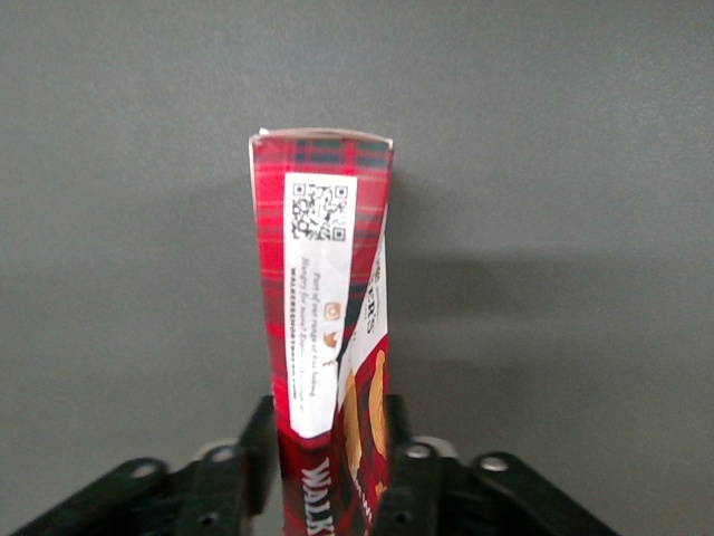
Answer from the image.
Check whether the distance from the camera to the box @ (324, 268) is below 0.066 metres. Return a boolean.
False
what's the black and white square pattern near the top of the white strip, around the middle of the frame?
a QR code
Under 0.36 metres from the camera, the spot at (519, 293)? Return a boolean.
True
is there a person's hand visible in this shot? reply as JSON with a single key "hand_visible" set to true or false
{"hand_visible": false}
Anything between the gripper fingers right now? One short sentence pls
Yes, a red tartan Walkers box is between the fingers.
